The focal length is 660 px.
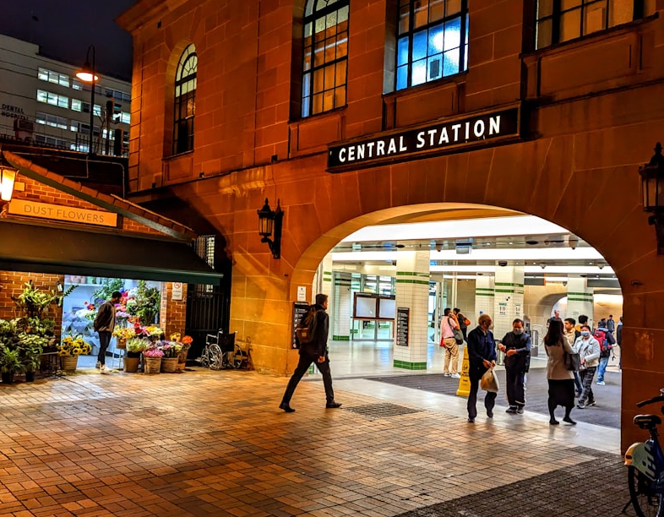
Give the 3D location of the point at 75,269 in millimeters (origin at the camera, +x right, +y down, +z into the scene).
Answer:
(-4806, 210, 12486)

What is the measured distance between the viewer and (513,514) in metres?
5.69

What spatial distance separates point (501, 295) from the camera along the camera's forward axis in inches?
895

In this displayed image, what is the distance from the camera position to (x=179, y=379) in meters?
12.8

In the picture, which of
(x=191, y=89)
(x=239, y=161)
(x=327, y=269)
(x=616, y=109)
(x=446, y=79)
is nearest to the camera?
(x=616, y=109)

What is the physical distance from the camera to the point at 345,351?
69.7ft

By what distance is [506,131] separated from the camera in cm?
925

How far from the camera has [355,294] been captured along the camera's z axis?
23.7 m

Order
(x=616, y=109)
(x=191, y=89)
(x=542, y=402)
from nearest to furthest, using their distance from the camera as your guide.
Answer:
(x=616, y=109), (x=542, y=402), (x=191, y=89)

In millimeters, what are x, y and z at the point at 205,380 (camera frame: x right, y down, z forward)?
(-2411, 2328, 12748)

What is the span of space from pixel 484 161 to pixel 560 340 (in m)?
2.86

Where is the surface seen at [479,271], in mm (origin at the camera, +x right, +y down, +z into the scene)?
(5564, 490, 24840)

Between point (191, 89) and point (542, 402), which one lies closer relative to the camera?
point (542, 402)

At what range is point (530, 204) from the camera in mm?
9142

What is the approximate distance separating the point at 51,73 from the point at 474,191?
262 feet

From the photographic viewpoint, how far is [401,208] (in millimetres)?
11231

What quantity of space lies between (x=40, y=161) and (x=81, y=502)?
14510mm

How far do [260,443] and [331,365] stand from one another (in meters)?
8.97

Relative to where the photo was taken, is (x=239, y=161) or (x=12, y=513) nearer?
(x=12, y=513)

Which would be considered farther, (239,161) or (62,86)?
(62,86)

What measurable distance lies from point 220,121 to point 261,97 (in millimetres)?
1740

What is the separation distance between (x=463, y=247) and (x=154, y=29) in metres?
10.9

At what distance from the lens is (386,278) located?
31.1m
